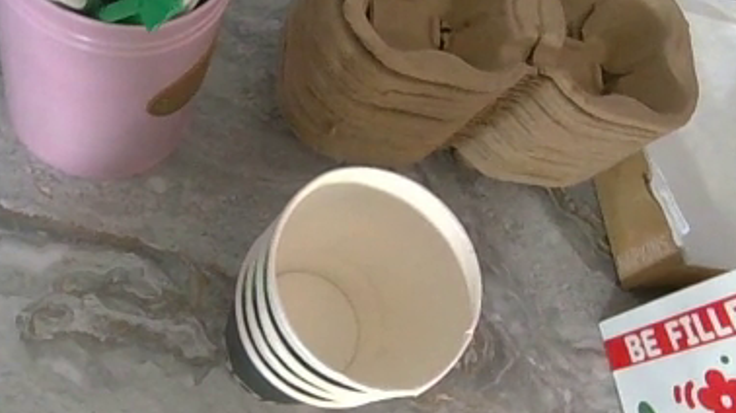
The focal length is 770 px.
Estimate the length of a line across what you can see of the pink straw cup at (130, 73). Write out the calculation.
Actual span ≈ 9.8 cm
Edges: (3, 72), (205, 75)
Apparent span = √((205 - 3)² + (75 - 72)²) = 202 px
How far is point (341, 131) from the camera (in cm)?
40.7
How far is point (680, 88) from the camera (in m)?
0.417
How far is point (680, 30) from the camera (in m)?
0.430
